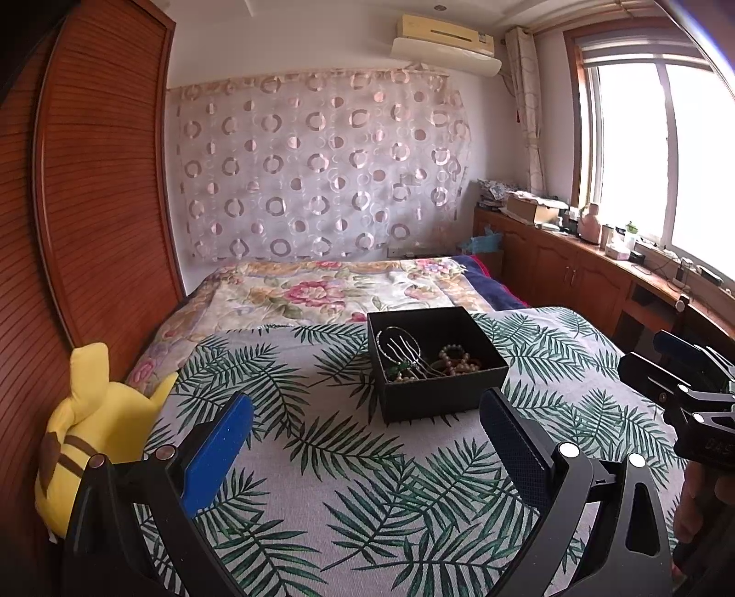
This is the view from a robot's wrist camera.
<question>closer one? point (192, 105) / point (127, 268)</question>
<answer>Point (127, 268).</answer>
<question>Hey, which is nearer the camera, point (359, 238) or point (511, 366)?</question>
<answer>Point (511, 366).</answer>
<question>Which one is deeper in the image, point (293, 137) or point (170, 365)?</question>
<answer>Point (293, 137).</answer>
